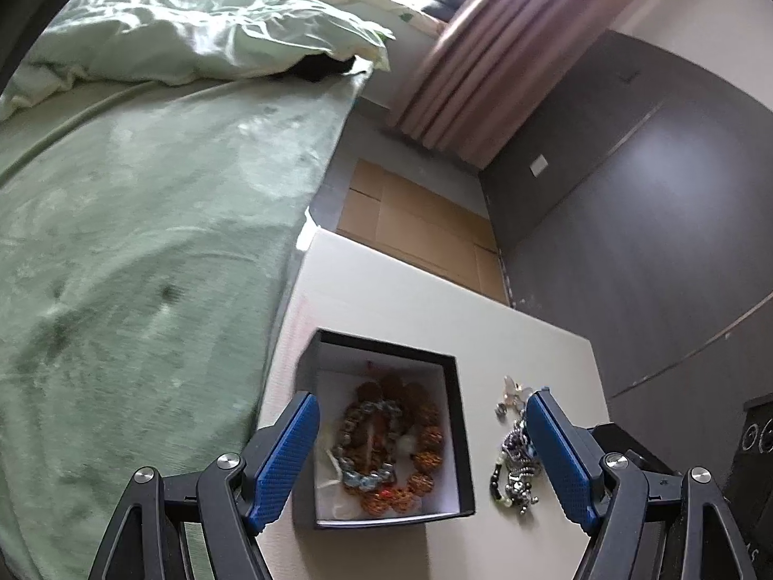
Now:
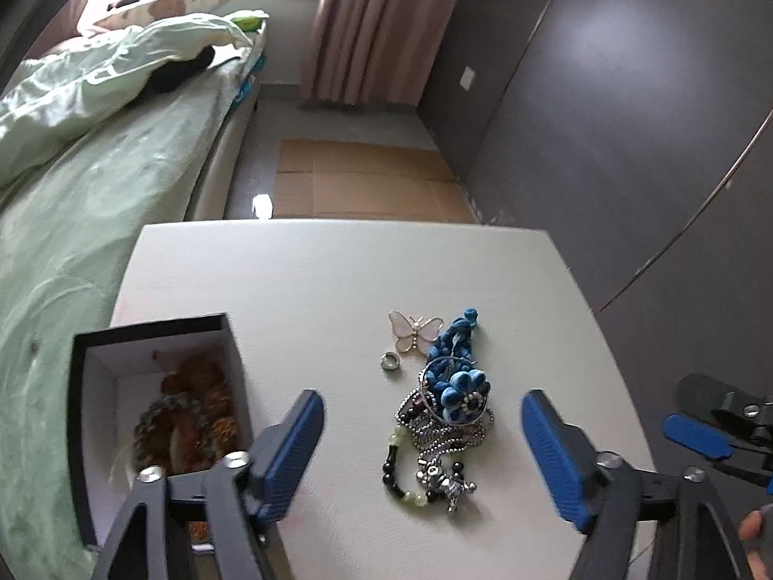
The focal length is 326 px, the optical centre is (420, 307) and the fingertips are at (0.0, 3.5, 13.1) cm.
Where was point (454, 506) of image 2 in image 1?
[524, 510]
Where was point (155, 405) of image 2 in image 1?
[366, 404]
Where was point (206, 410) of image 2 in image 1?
[413, 418]
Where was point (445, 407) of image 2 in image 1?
[532, 446]
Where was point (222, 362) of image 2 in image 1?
[426, 386]
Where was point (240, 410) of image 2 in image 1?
[449, 424]
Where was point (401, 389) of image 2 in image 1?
[504, 429]
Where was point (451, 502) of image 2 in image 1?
[523, 507]
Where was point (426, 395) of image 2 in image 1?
[521, 436]
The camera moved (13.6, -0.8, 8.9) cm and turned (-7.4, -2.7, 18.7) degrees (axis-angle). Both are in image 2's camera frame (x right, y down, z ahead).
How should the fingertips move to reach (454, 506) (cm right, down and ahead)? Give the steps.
Match in image 1: (524, 510)
Lens distortion: too large to triangulate
Depth by eye ≈ 16.9 cm
Right of the camera ≈ 2.0 cm
Down from the camera ≈ 11.9 cm
Offset = (right, down, depth) − fingertips = (2.0, 11.9, 16.9) − (0.0, 3.5, 13.1) = (2.0, 8.4, 3.8) cm
Between the fingers? no
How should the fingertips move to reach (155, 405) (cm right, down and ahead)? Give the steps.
Match in image 1: (366, 404)
Lens distortion: too large to triangulate
Depth by eye ≈ 12.9 cm
Right of the camera ≈ -14.7 cm
Down from the camera ≈ 5.4 cm
Offset = (right, down, depth) − fingertips = (-14.7, 5.4, 12.9) − (0.0, 3.5, 13.1) = (-14.7, 1.9, -0.2) cm
Between the fingers? no
